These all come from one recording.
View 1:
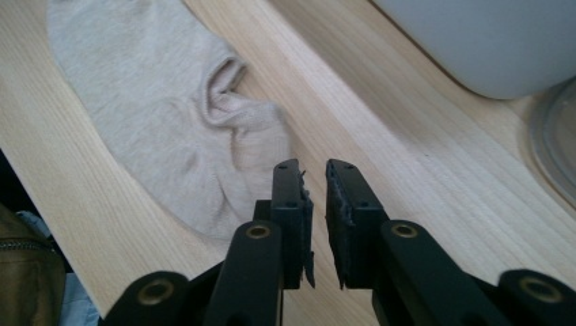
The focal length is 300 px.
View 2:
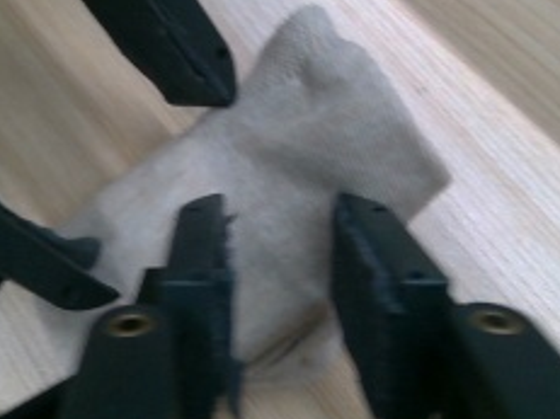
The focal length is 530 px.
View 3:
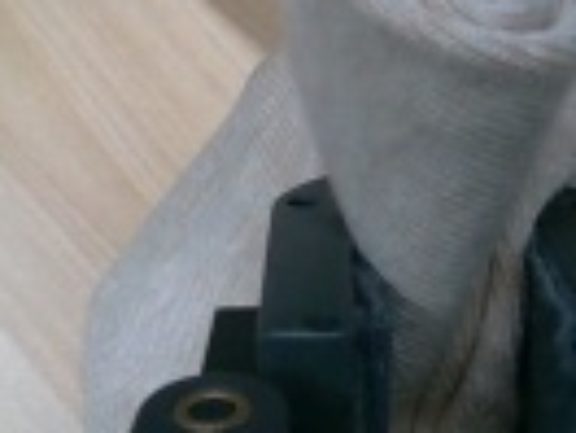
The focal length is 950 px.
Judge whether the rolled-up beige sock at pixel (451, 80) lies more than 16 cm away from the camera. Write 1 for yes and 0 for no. 0
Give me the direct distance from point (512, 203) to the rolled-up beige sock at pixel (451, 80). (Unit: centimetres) The direct distance between point (512, 203) and the rolled-up beige sock at pixel (451, 80) works out to 1.4 cm.
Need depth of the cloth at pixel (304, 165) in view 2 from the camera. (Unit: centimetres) The cloth at pixel (304, 165) in view 2 lies at roughly 9.1 cm from the camera.
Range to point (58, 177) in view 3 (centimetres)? The z-distance from the camera to point (58, 177) in view 3 is 24.1 cm.
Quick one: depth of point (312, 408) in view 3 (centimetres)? Along the camera's viewing axis, point (312, 408) in view 3 is 7.2 cm out.
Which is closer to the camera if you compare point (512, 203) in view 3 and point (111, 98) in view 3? Between point (512, 203) in view 3 and point (111, 98) in view 3, the one more in the foreground is point (512, 203) in view 3.
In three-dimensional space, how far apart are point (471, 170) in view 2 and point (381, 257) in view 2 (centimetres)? In the real scene, point (471, 170) in view 2 and point (381, 257) in view 2 are separated by 8.1 cm, point to point.
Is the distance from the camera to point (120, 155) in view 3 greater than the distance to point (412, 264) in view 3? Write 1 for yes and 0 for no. 1
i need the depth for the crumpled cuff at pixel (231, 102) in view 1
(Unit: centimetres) From the lens, the crumpled cuff at pixel (231, 102) in view 1 is about 15.8 cm away.
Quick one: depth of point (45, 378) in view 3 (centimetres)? Point (45, 378) in view 3 has a depth from the camera of 23.1 cm.
